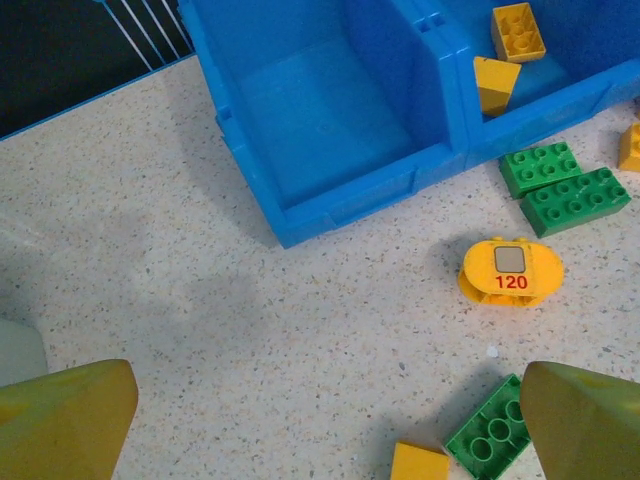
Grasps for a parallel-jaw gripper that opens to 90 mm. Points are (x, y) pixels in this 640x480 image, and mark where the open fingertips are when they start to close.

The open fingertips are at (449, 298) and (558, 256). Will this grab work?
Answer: Yes

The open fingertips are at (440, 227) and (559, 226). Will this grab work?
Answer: No

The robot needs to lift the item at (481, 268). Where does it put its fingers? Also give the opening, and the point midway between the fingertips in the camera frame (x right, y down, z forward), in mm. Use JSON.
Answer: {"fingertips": [[499, 233], [506, 318]], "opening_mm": 65, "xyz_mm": [134, 26, 283]}

